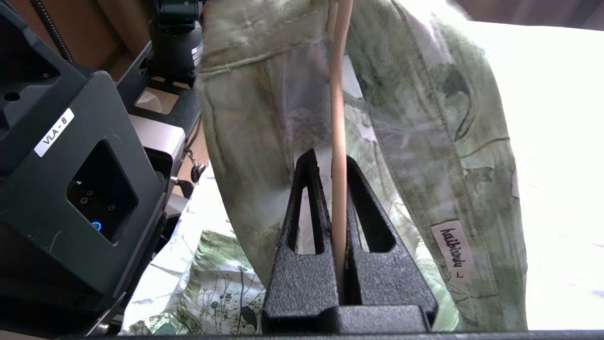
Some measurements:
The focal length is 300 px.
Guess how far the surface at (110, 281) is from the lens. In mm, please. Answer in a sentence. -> In this image, the depth of the surface at (110, 281) is roughly 367 mm.
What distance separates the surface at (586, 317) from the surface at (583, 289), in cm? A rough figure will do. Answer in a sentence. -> The distance separating the surface at (586, 317) and the surface at (583, 289) is roughly 3 cm.
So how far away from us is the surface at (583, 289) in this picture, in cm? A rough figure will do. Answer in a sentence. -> The distance from the camera to the surface at (583, 289) is 34 cm.
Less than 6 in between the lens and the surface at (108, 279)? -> No
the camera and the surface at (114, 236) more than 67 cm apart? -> No
